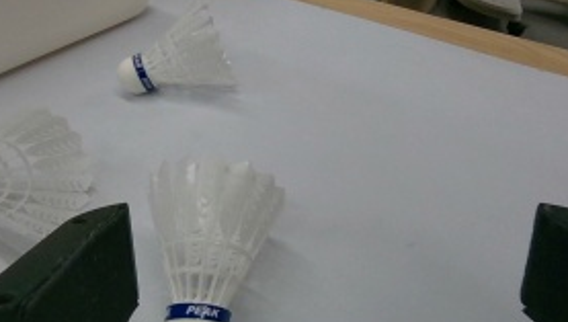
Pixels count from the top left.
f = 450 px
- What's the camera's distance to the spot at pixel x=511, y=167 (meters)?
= 0.261
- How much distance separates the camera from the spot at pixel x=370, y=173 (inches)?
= 10.2
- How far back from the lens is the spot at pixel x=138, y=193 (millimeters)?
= 247
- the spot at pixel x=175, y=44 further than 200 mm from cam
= Yes.
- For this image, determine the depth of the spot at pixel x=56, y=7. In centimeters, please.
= 35.1
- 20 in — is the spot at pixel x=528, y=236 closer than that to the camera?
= Yes.
